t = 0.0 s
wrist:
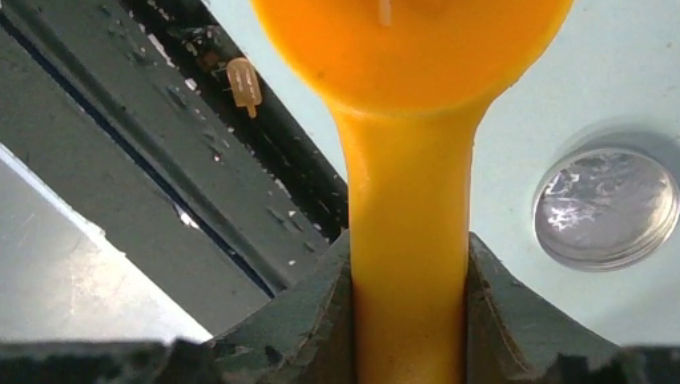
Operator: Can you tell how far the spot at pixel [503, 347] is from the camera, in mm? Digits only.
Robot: 74
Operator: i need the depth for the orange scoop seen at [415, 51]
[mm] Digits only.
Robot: 96
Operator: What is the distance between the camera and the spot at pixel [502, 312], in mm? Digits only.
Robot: 87
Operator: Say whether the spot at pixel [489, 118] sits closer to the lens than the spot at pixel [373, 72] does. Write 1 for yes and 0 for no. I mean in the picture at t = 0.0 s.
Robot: 0
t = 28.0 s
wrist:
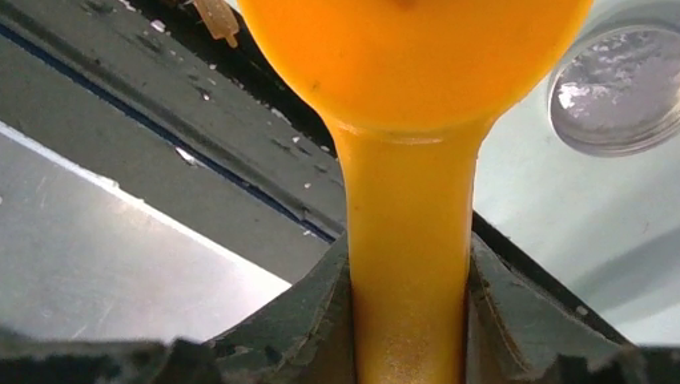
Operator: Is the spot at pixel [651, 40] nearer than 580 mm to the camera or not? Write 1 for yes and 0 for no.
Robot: 1
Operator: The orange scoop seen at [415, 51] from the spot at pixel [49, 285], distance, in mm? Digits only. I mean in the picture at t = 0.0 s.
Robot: 385
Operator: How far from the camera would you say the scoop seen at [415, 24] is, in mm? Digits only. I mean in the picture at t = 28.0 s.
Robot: 96
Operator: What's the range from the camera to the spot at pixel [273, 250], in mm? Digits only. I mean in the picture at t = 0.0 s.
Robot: 375
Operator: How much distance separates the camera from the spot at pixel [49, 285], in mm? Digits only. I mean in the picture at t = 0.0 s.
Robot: 410
